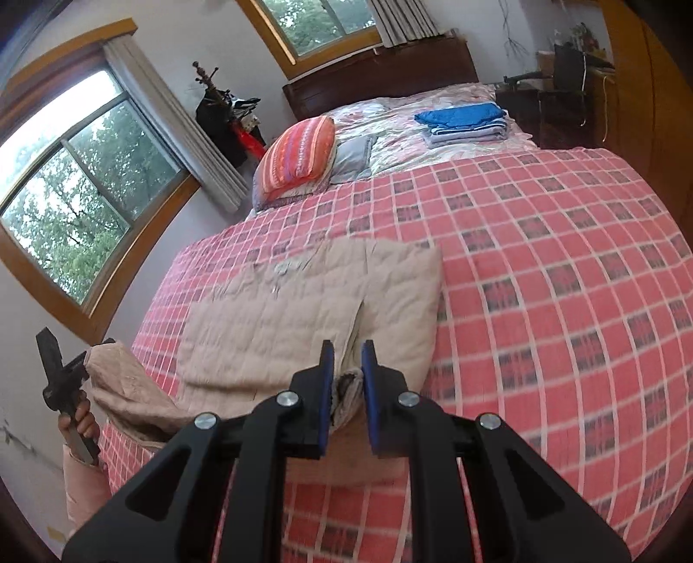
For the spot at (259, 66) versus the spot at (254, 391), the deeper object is the spot at (259, 66).
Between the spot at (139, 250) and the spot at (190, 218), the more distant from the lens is the spot at (190, 218).
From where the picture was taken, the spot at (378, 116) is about 1.79 metres away.
